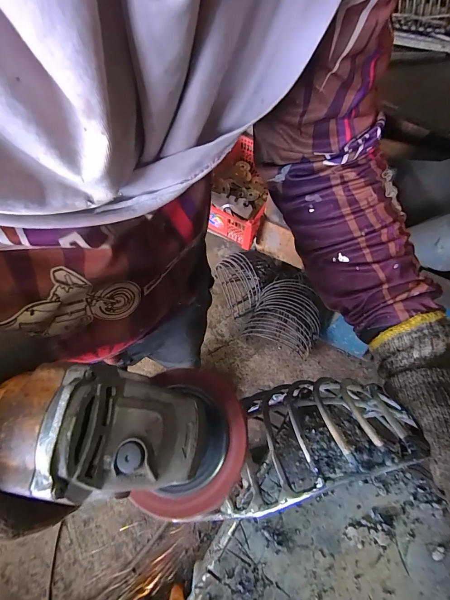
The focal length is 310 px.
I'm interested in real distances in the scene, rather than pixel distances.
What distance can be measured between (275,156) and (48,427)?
0.279m

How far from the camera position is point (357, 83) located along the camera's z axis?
0.662 feet

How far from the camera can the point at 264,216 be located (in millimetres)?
1164

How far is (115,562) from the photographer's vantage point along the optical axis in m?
0.894

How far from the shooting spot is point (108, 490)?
6.48 inches

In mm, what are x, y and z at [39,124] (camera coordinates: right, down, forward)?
(-70, -66, 116)

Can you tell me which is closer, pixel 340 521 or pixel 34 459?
pixel 34 459

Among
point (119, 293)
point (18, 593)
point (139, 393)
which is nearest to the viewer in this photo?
point (139, 393)

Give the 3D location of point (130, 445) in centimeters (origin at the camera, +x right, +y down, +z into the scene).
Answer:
(-5.0, 7.7, 16.2)

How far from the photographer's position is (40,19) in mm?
89

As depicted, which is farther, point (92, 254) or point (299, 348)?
point (299, 348)

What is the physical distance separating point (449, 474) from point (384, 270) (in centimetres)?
15.1

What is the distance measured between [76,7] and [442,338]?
284mm

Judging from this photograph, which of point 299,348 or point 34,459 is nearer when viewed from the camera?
point 34,459

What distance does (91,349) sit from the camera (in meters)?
0.282

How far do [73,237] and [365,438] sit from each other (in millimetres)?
254

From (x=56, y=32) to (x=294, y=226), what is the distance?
10.11 inches

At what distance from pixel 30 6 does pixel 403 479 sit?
1.056 feet

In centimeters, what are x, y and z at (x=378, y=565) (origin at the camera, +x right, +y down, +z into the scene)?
(10.5, 18.2, 21.1)

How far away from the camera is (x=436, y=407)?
0.203 meters

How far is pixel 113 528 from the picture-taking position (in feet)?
3.086

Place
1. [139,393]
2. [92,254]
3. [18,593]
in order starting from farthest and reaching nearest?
[18,593], [92,254], [139,393]

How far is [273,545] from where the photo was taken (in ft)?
0.701
